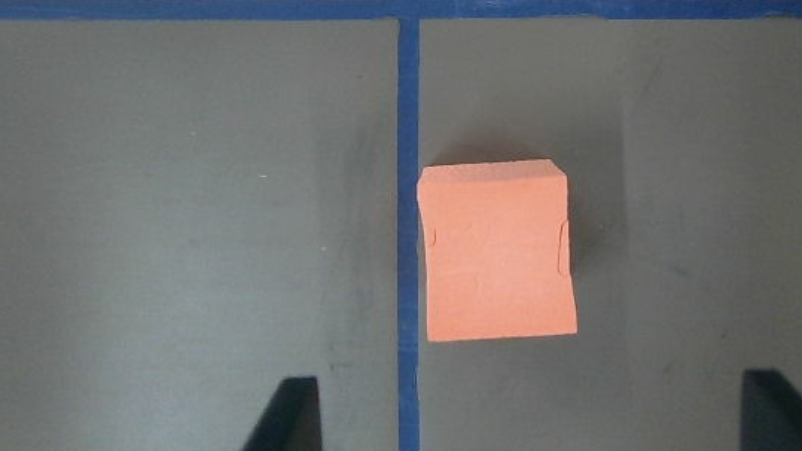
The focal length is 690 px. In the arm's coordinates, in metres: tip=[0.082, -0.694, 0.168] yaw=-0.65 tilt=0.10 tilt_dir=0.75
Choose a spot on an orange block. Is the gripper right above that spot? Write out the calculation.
Orange block: pixel (493, 216)
Spot straight below the gripper: (504, 288)
Gap right in the picture ~ -0.003 m
Gap up in the picture ~ 0.028 m
Picture right, in the arm's axes = (cos(yaw), sin(yaw)) = (cos(-0.65), sin(-0.65)) = (0.796, -0.605)
Picture up, in the arm's axes = (-sin(yaw), cos(yaw)) = (0.605, 0.796)
Move = gap right * picture right + gap up * picture up = -0.003 * (0.796, -0.605) + 0.028 * (0.605, 0.796) = (0.015, 0.024) m
Goal = tip + move = (0.082, -0.694) + (0.015, 0.024) = (0.097, -0.670) m
Distance to move = sqrt(0.015**2 + 0.024**2) = 0.028 m
Lined up (within 0.02 m)? 0.028 >= 0.02, so no
